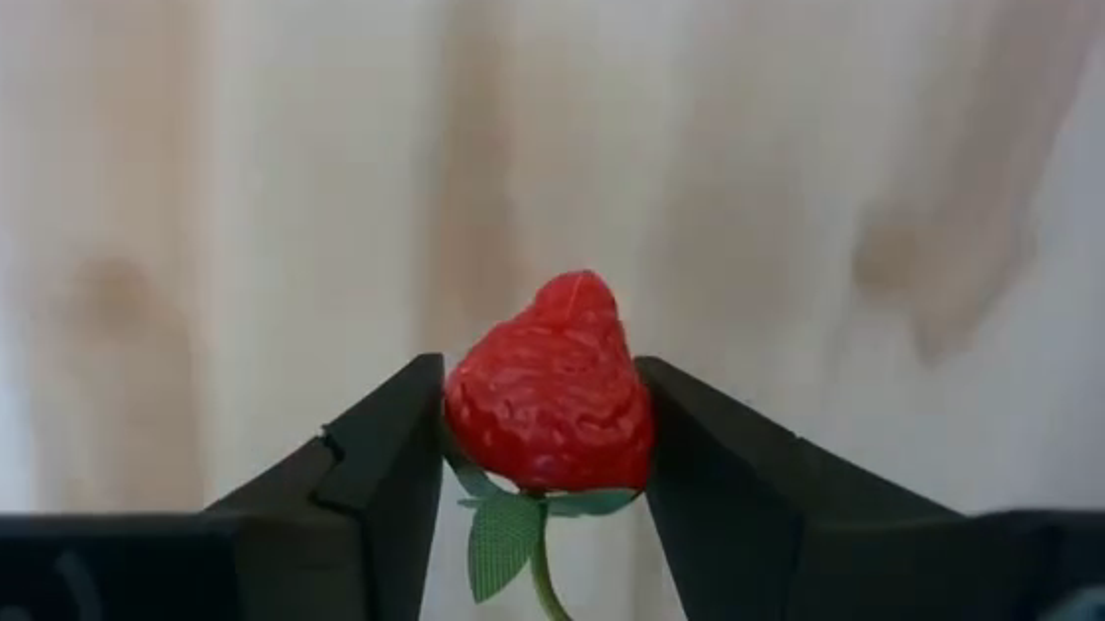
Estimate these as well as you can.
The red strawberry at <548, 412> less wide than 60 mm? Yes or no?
Yes
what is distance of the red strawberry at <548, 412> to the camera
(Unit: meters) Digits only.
0.086
